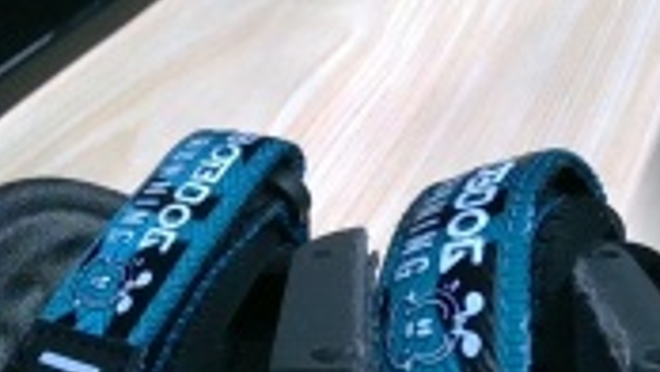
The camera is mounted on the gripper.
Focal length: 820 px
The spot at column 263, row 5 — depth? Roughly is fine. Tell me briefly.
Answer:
11 in or so.
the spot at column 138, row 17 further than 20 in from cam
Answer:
No
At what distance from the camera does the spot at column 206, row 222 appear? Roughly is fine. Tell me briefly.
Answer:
It's about 4 in away.
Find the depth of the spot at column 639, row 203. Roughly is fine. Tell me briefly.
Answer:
Around 10 in.
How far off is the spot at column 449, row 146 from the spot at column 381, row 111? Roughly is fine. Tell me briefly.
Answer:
Straight line: 1 in.
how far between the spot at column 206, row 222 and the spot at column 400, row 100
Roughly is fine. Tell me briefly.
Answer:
approx 7 in
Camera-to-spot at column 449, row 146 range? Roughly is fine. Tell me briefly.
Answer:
Roughly 10 in.
